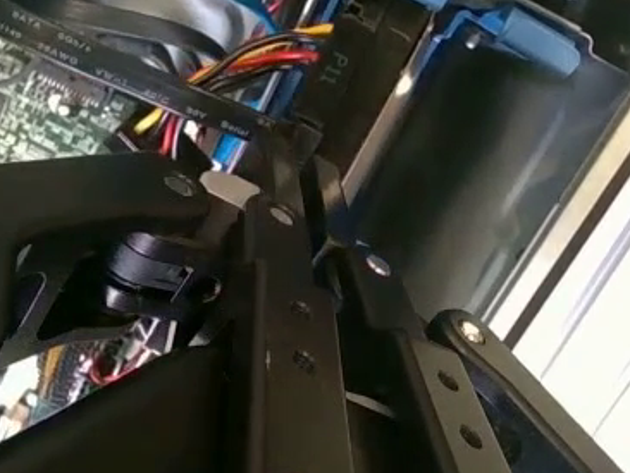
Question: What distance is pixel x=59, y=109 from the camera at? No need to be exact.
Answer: Approximately 28 centimeters.

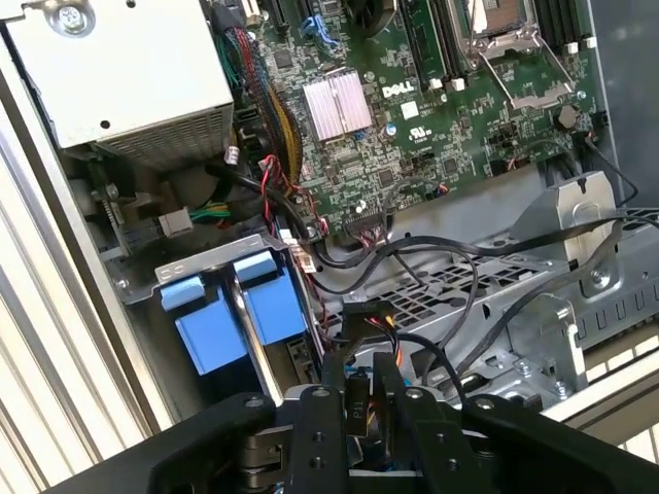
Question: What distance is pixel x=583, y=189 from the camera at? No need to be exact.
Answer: Approximately 28 centimeters.

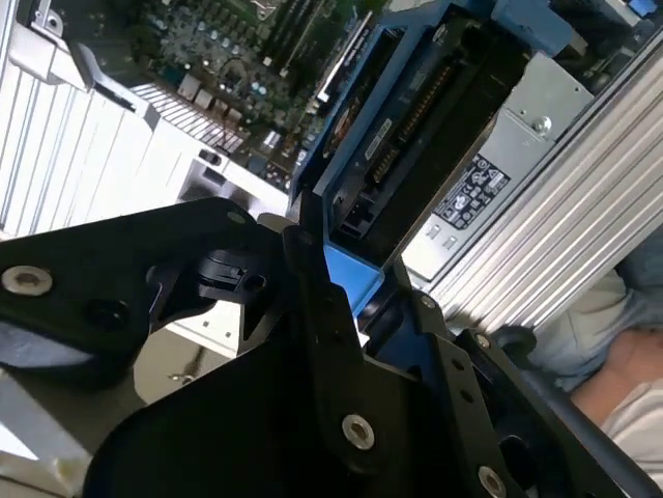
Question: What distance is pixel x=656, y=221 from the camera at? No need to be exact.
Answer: Approximately 55 centimeters.

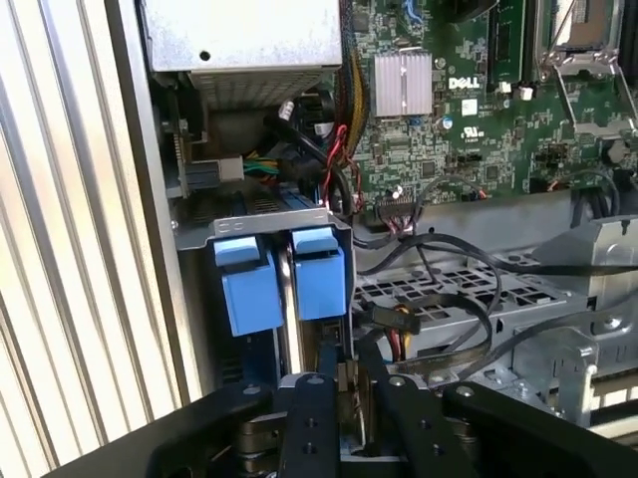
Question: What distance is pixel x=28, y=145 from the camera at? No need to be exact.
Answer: Approximately 26 centimeters.

